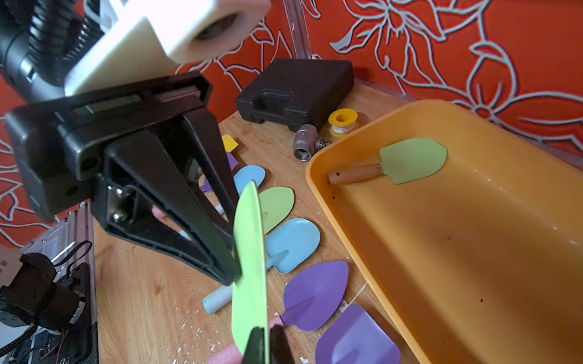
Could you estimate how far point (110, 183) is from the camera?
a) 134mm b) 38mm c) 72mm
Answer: a) 134mm
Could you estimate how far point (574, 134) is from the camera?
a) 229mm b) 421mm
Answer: b) 421mm
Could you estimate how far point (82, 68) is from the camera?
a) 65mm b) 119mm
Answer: b) 119mm
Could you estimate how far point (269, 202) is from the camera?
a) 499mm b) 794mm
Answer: a) 499mm
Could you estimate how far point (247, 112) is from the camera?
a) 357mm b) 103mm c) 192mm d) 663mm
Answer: d) 663mm
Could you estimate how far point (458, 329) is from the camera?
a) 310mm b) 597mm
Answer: a) 310mm
